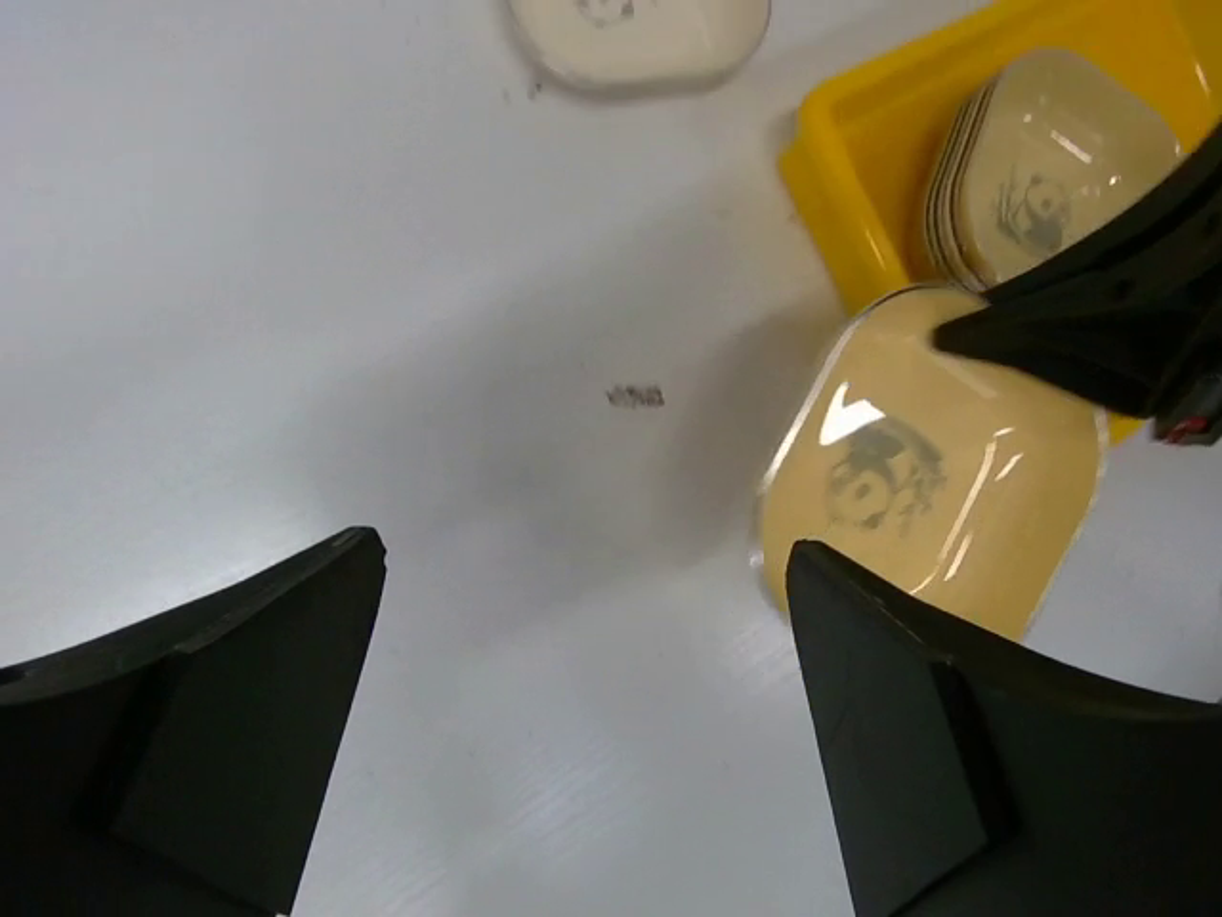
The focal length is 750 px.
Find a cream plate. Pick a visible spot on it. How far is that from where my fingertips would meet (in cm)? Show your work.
Where the fingertips would meet: at (580, 549), depth ≈ 14.9 cm
Cream plate: at (944, 469), depth ≈ 31.9 cm
Ahead = object depth - fingertip depth = 31.9 - 14.9 = 17.0 cm
Right of the fingertips ≈ 14.8 cm
Down from the fingertips ≈ -1.5 cm
Total distance = √(ahead² + right² + down²) = √(17.0² + 14.8² + (-1.5)²) = 22.6 cm
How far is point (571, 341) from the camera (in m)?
0.39
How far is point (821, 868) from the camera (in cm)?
42.4
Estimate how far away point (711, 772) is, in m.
0.40
